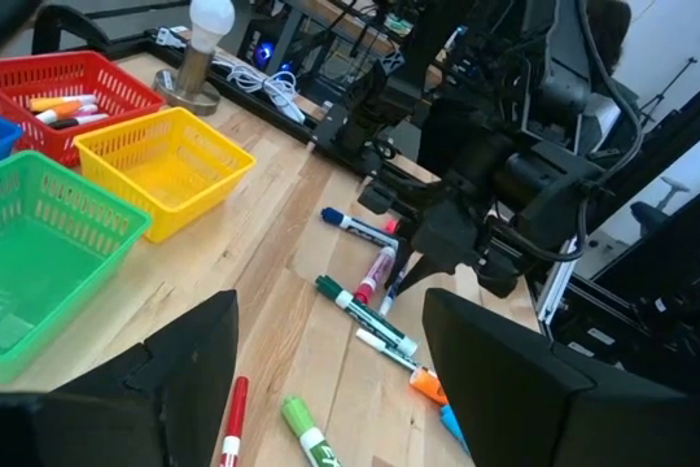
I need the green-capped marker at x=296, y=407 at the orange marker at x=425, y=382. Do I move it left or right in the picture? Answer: right
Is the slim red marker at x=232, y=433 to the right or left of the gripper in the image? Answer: left
